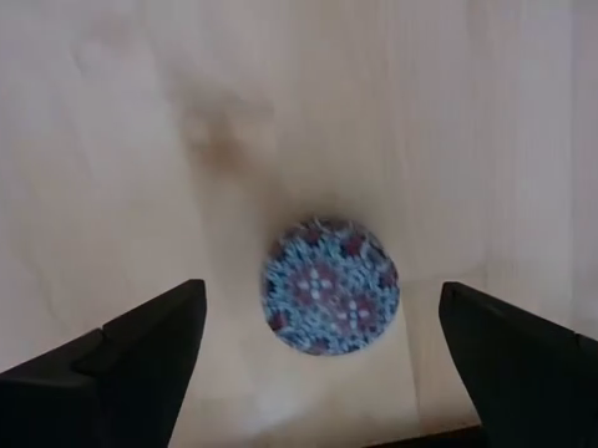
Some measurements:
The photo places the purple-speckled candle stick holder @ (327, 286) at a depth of 17 cm.
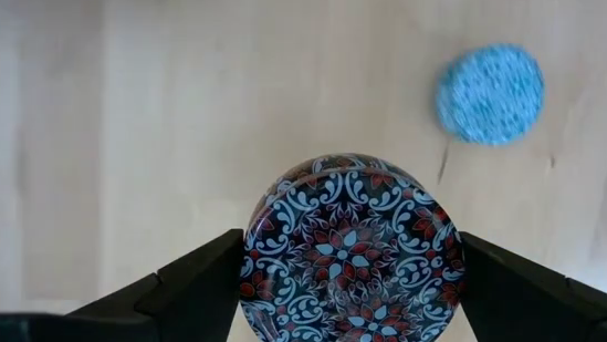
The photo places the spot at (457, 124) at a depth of 22 cm.
